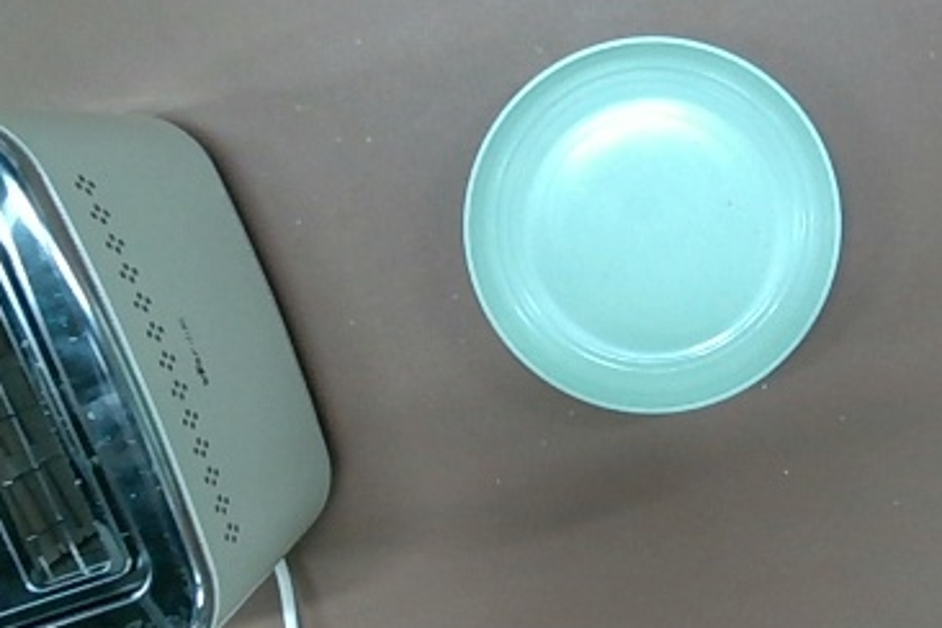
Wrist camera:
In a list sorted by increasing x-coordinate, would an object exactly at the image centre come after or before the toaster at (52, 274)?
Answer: after
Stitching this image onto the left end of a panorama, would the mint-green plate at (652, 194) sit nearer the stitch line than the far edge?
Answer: yes
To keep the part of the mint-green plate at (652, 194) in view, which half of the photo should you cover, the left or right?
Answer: left
